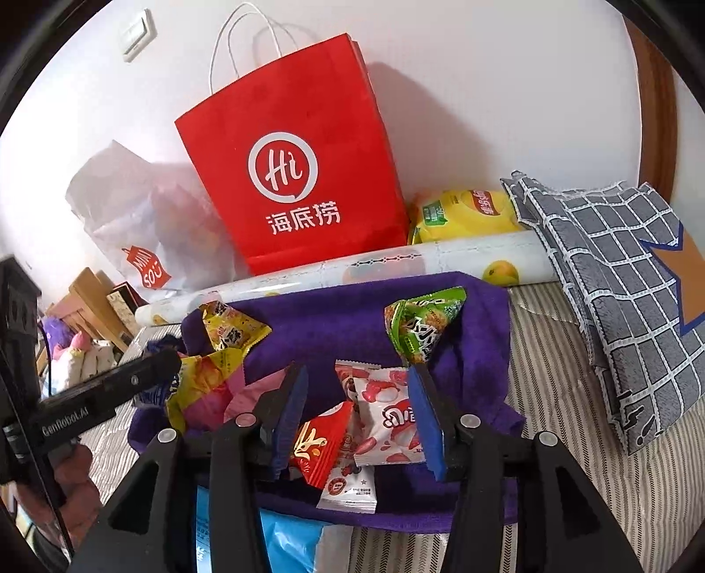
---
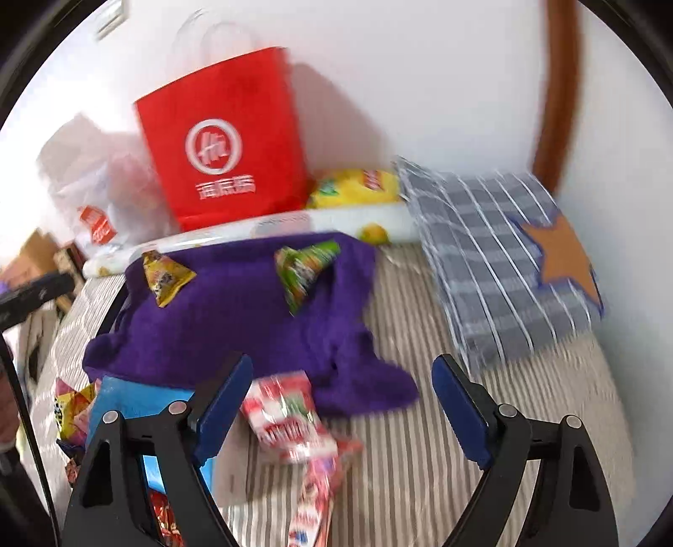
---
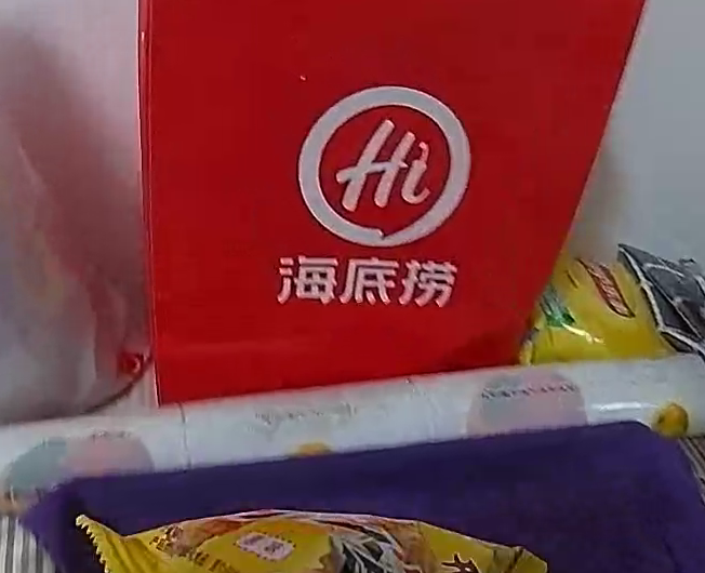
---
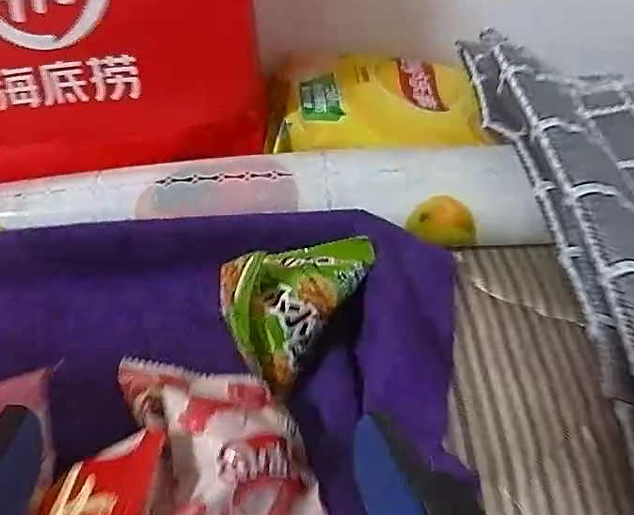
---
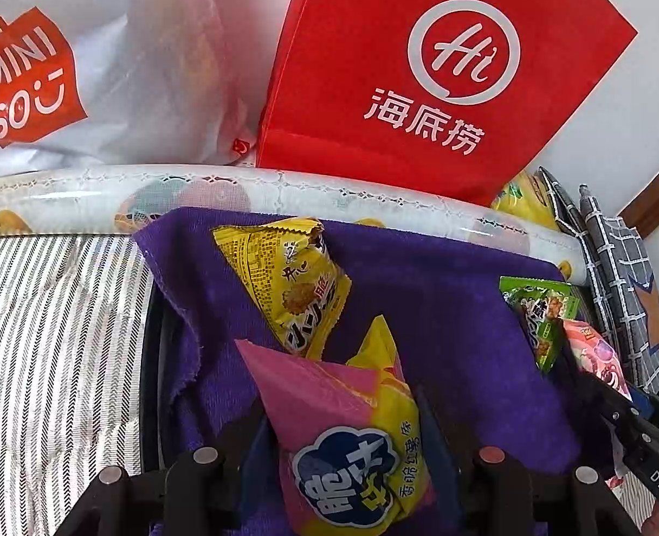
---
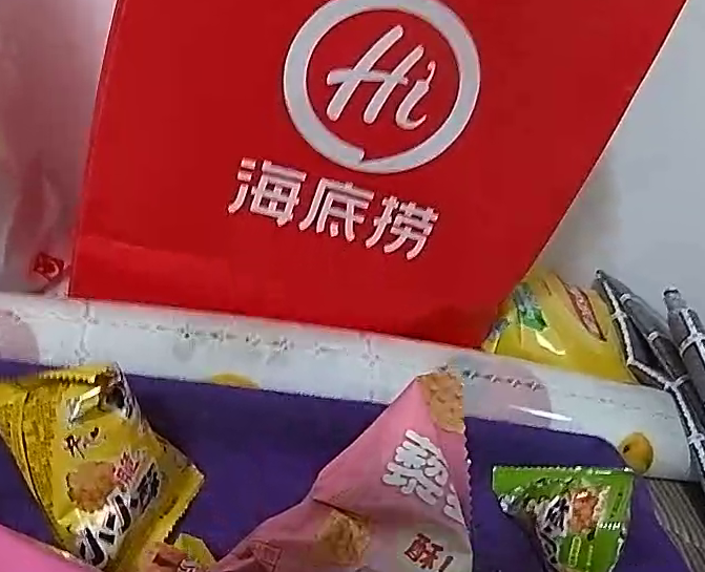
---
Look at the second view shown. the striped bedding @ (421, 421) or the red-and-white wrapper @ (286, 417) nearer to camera Comparing the striped bedding @ (421, 421) and the red-and-white wrapper @ (286, 417), the smaller distance from the camera belongs to the red-and-white wrapper.
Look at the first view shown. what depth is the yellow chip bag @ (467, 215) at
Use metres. The yellow chip bag @ (467, 215) is at a depth of 0.293 m.
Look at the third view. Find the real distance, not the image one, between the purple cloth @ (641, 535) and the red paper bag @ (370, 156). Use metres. From the purple cloth @ (641, 535) to the red paper bag @ (370, 156) it is 0.243 m.
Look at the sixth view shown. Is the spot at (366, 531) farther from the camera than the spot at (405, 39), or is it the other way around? For the spot at (366, 531) versus the spot at (405, 39), the deeper object is the spot at (405, 39).
